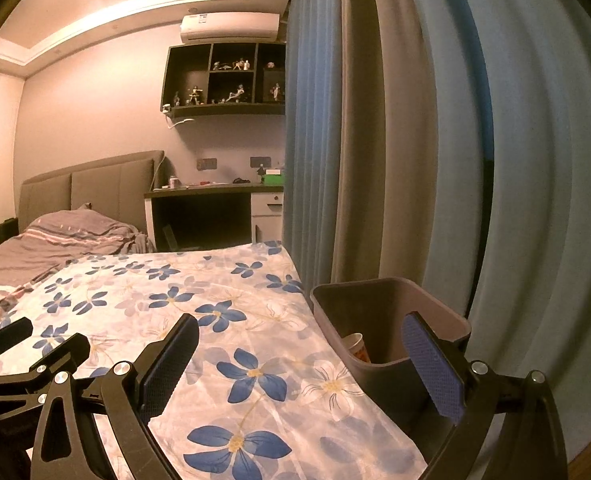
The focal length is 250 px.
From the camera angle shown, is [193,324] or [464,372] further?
[193,324]

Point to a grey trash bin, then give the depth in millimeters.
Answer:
(385, 323), 513 millimeters

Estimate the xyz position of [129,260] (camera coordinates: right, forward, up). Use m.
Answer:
(-0.534, 0.664, -0.061)

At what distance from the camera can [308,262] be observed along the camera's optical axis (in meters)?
0.984

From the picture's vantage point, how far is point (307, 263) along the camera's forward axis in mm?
1020

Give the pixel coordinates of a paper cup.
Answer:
(357, 347)

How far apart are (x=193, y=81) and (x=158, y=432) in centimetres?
222.3

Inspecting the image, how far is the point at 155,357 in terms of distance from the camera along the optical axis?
0.071 metres

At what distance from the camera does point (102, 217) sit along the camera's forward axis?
56.56 inches

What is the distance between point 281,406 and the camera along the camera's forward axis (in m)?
0.239

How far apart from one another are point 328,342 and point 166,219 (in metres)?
1.689

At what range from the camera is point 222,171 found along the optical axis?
198.2 centimetres

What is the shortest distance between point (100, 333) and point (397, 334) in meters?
0.620

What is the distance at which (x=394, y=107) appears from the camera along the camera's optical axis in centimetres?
43.8

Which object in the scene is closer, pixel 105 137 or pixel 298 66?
pixel 298 66

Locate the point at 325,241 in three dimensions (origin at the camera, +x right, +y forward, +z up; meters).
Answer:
(0.091, 0.751, -0.005)

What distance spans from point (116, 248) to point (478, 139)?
1661 millimetres

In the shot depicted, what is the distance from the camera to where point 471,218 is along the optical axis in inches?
12.66

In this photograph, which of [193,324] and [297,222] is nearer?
[193,324]
